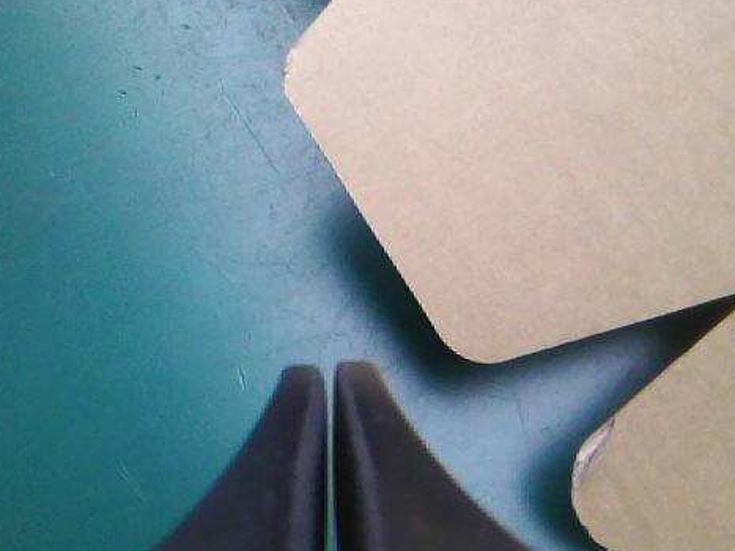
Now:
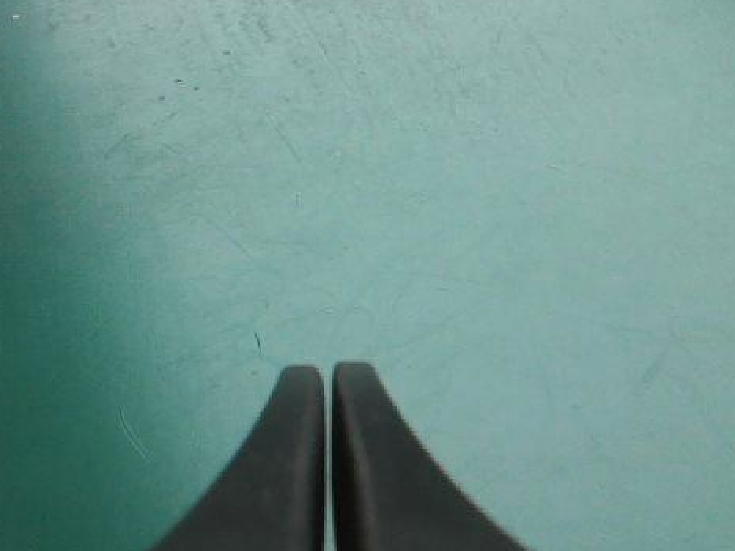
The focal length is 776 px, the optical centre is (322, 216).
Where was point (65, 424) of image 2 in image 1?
[69, 472]
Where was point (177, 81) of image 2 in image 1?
[135, 68]
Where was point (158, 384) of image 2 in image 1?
[151, 427]
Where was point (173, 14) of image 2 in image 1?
out of view
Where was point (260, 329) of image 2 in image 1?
[243, 363]
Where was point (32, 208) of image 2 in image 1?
[5, 237]
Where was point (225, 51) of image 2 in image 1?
[185, 24]
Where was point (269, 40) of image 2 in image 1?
[231, 5]
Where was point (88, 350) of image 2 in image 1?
[81, 394]
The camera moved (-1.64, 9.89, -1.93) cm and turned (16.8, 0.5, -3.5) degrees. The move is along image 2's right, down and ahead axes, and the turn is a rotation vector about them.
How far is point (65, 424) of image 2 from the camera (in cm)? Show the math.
Match in image 1: (69, 472)
Lens distortion: small
Corrected for the turn = (69, 472) rotated by (-16.8, -0.5, 3.5) degrees = (-4, 742)
Parallax in y = 742 - 424 = 318 px
Pixels from centre = 742 - 216 = 526 px
Depth = (focal length * move down - pixels from centre * move ahead) / parallax = (776 * 9.89 - 526 * (-1.93)) / 318 = (7674.64 - (-1015.18)) / 318 = 8689.82 / 318 = 27.3 cm
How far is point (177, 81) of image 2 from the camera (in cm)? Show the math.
Match in image 1: (135, 68)
Lens distortion: small
Corrected for the turn = (135, 68) rotated by (-16.8, -0.5, 3.5) degrees = (133, 286)
Parallax in y = 286 - 81 = 205 px
Pixels from centre = 286 - 216 = 70 px
Depth = (focal length * move down - pixels from centre * move ahead) / parallax = (776 * 9.89 - 70 * (-1.93)) / 205 = (7674.64 - (-135.1)) / 205 = 7809.74 / 205 = 38.1 cm
